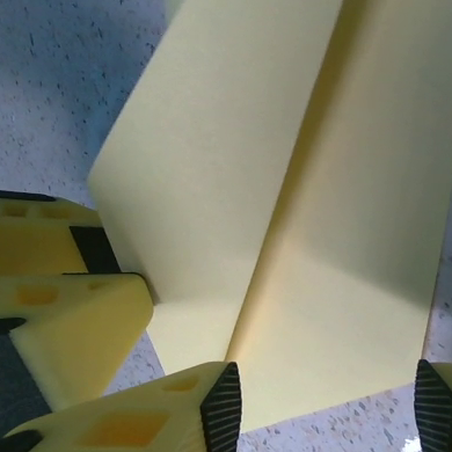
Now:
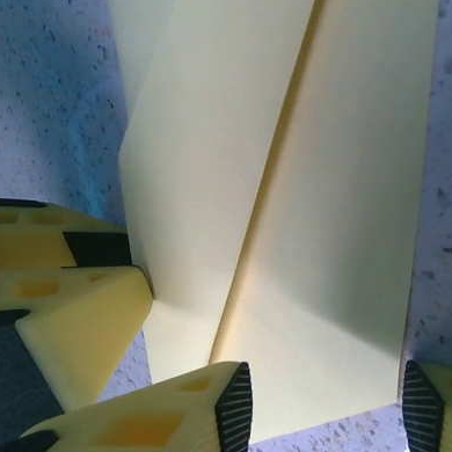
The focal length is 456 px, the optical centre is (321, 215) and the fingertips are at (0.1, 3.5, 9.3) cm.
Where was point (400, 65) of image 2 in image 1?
[440, 70]
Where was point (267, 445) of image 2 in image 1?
[285, 426]
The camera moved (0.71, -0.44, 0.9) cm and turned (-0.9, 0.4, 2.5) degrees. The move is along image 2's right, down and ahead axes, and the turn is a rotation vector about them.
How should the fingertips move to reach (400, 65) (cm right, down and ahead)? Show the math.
Match in image 1: (440, 70)
Lens distortion: small
With the camera's turn undone = (440, 70) rotated by (0.9, -0.4, -2.5) degrees = (431, 57)
Parallax in x = 431 - 400 = 31 px
Pixels from centre = 431 - 321 = 110 px
Depth = (focal length * move right - pixels from centre * move ahead) / parallax = (456 * 0.71 - 110 * 0.9) / 31 = (323.76 - 99) / 31 = 224.76 / 31 = 7.3 cm
Right of the camera = (x - centre x) * depth / focal length = (400 - 321) * 7.3 / 456 = 1.3 cm
Down from the camera = (y - centre y) * depth / focal length = (65 - 215) * 7.3 / 456 = -2.4 cm
From the fingertips = (right, down, depth) - fingertips = (1.3, -2.4, 7.3) - (0.1, 3.5, 9.3) = (1.2, -5.9, -2.0) cm
Would the fingertips close on that exact spot? no
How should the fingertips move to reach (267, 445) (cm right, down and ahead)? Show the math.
Match in image 1: (285, 426)
Lens distortion: small
With the camera's turn undone = (285, 426) rotated by (0.9, -0.4, -2.5) degrees = (291, 419)
Parallax in y = 419 - 445 = -26 px
Pixels from centre = 419 - 215 = 204 px
Depth = (focal length * move down - pixels from centre * move ahead) / parallax = (456 * (-0.44) - 204 * 0.9) / (-26) = (-200.64 - 183.6) / (-26) = -384.24 / (-26) = 14.8 cm
Right of the camera = (x - centre x) * depth / focal length = (267 - 321) * 14.8 / 456 = -1.8 cm
Down from the camera = (y - centre y) * depth / focal length = (445 - 215) * 14.8 / 456 = 7.5 cm
From the fingertips = (right, down, depth) - fingertips = (-1.8, 7.5, 14.8) - (0.1, 3.5, 9.3) = (-1.9, 4.0, 5.5) cm
Would the fingertips close on that exact spot? no
